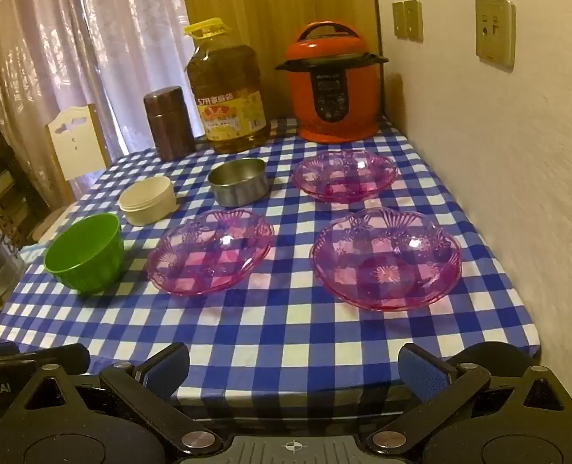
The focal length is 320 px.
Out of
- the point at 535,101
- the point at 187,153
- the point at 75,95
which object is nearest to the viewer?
the point at 535,101

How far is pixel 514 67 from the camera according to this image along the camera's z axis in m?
0.271

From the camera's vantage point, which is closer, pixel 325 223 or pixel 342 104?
pixel 325 223

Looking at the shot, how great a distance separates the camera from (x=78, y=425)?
0.050m

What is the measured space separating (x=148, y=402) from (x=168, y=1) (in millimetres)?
1907

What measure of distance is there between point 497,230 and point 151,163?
0.856 metres

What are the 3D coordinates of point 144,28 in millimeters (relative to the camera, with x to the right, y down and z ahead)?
(-767, -1139, 1406)

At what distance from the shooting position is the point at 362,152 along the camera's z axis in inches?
22.85

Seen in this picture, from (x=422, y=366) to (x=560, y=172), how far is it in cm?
28.8

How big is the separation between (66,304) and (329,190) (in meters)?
0.500

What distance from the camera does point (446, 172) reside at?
0.543 m

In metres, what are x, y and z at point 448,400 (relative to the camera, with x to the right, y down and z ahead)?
(0.039, 0.039, 0.063)

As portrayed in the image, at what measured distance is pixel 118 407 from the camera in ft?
0.225

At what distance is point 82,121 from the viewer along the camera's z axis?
1424 mm

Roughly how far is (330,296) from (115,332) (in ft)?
0.955

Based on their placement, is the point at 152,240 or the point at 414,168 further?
the point at 414,168

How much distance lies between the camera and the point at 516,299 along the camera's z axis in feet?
1.041

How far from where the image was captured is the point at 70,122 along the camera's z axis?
142.6cm

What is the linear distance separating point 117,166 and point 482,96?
0.969m

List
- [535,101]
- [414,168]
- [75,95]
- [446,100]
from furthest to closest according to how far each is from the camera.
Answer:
[75,95], [414,168], [446,100], [535,101]

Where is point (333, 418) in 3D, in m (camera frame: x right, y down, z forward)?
(0.051, 0.196, 0.301)

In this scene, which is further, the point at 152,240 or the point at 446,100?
the point at 152,240

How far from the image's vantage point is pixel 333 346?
0.322 m
